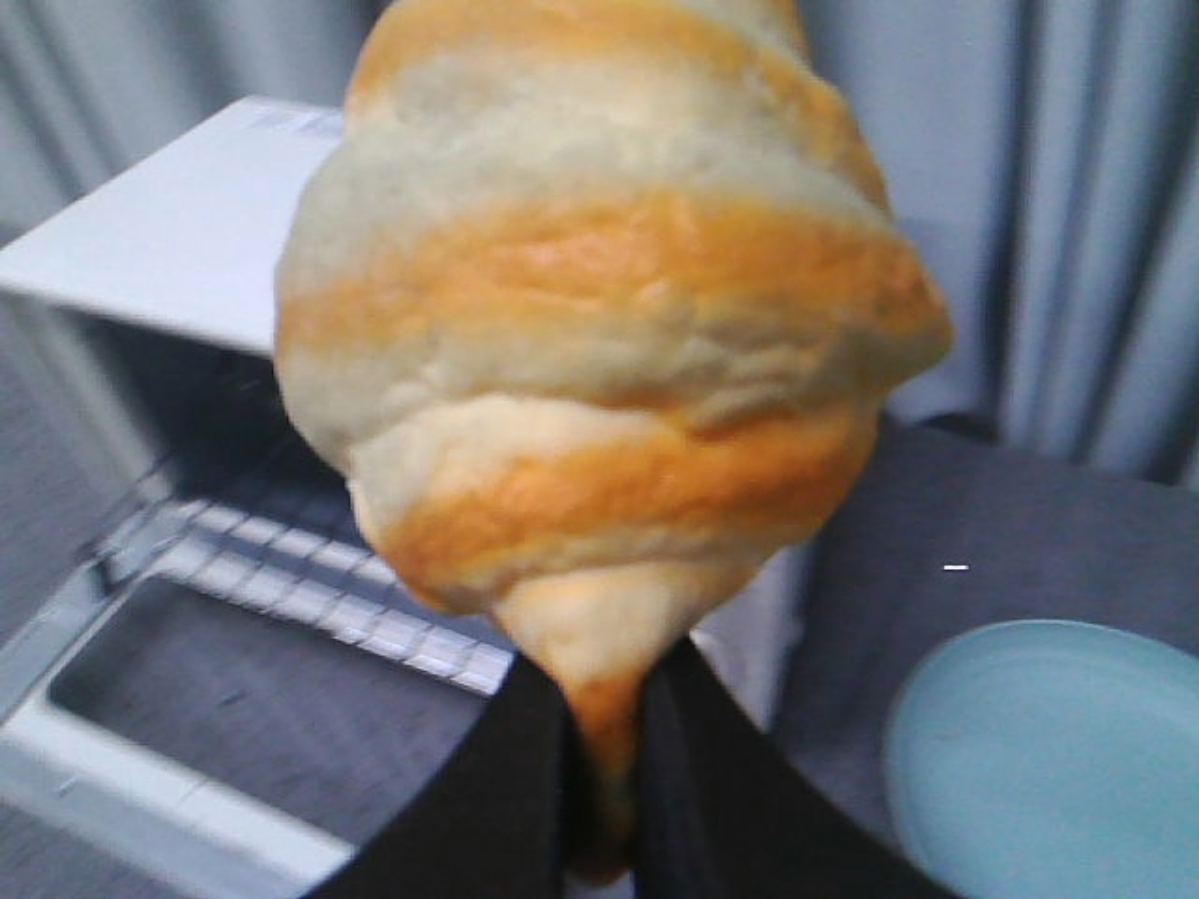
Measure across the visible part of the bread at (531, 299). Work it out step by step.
True span ≈ 7.6 cm
Edges: (327, 163), (836, 504)
Apparent span = sqrt((836 - 327)^2 + (504 - 163)^2) = 613 px
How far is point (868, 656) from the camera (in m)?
0.48
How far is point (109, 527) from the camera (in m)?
0.50
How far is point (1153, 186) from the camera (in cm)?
48.7
